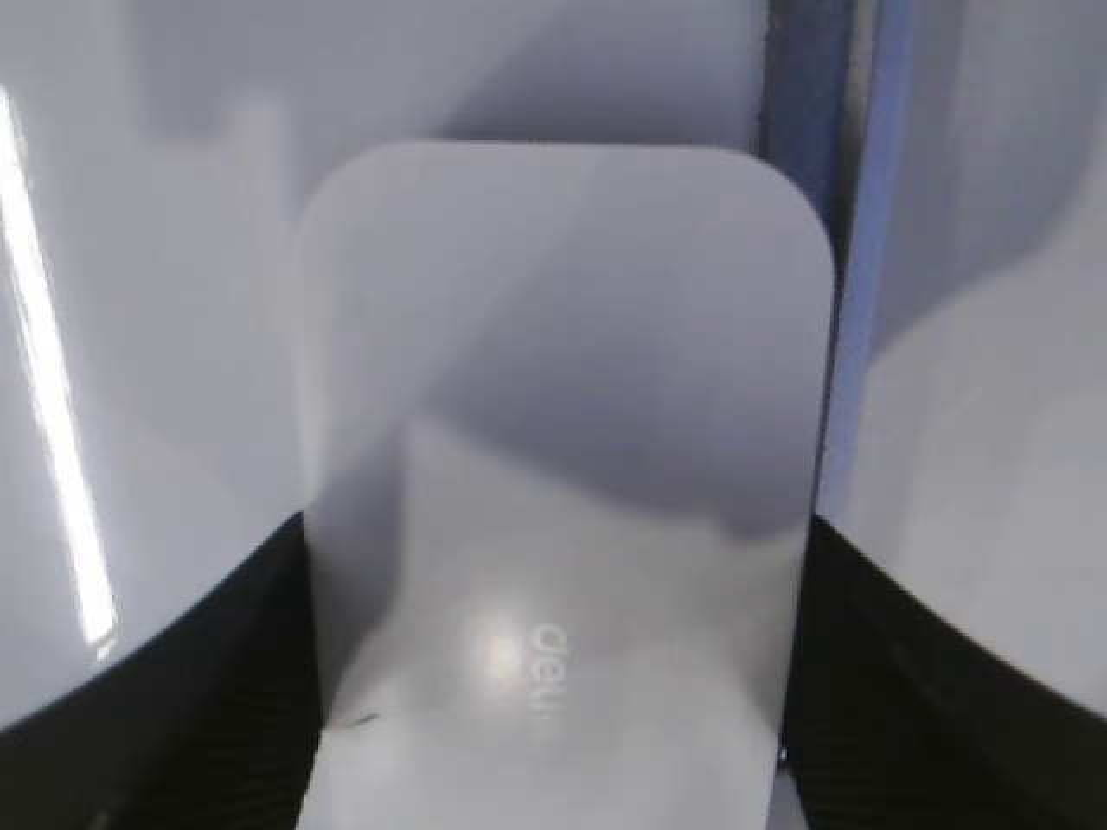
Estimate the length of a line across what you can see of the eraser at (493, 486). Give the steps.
Actual size ≈ 5.9 cm
Edge pixels: (321, 485), (812, 488)
Size in pixels = √((812 − 321)² + (488 − 485)²) = 491 px
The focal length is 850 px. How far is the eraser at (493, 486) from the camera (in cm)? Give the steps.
Distance = focal length × actual size / size in pixels = 850 × 5.9 / 491 = 10.2 cm
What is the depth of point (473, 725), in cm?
11.4
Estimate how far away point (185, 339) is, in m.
0.135
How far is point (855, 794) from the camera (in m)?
0.087
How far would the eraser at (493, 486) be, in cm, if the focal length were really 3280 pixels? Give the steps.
Distance = focal length × actual size / size in pixels = 3280 × 5.9 / 491 = 39.4 cm
